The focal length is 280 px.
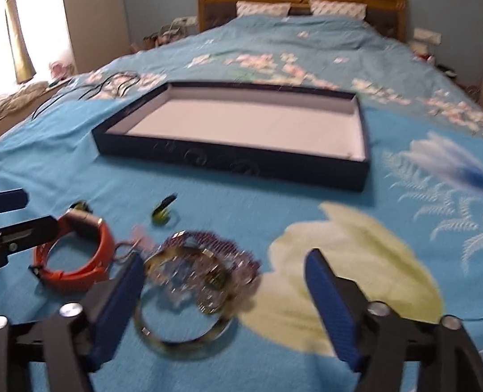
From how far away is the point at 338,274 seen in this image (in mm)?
163

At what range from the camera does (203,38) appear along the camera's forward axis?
1.530m

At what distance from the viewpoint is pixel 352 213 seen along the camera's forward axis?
0.205 m

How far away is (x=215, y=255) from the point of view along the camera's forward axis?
15.9 centimetres

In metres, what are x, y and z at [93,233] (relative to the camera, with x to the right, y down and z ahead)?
(-0.110, 0.029, 0.182)

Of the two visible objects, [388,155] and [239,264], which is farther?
[388,155]

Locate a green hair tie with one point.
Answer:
[162, 213]

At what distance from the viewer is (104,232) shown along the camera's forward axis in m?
0.173

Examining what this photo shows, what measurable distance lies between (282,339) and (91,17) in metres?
2.944

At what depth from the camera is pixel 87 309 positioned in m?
0.071

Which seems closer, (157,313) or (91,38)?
(157,313)

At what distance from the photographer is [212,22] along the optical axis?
2.101 m

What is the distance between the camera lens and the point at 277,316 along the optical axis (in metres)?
0.144

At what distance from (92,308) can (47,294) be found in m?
0.124

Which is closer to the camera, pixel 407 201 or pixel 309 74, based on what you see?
pixel 407 201

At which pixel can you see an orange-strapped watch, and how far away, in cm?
[92, 262], 15.7 cm

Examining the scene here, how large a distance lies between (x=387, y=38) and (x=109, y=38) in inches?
103.22

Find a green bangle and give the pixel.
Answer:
[177, 347]

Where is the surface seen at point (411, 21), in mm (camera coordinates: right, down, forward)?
(1443, -1412, 1587)

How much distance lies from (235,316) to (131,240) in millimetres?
99
